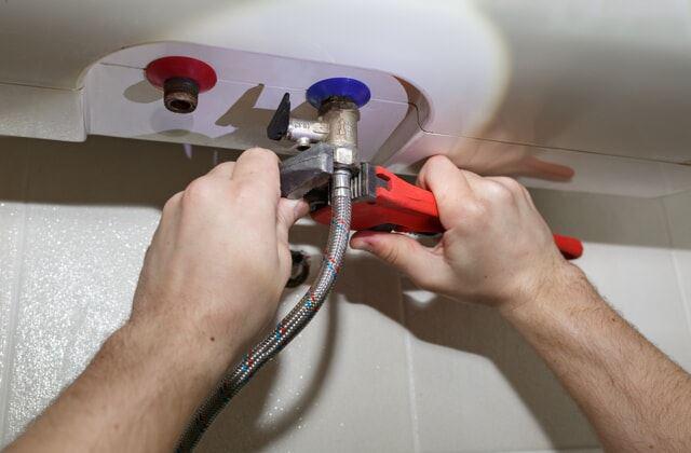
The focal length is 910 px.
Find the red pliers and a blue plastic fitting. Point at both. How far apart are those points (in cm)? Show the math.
Red pliers: at (403, 208), depth ≈ 86.9 cm
Blue plastic fitting: at (338, 90), depth ≈ 84.3 cm
Offset in the image plane ≈ 12.6 cm
Depth offset = 86.9 − 84.3 = 2.6 cm
Straight-line distance = √(offset in the image plane² + depth offset²) = √(12.6² + 2.6²) = 12.9 cm
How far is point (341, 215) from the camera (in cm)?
79.8
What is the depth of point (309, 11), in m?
0.75
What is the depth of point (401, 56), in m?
0.79
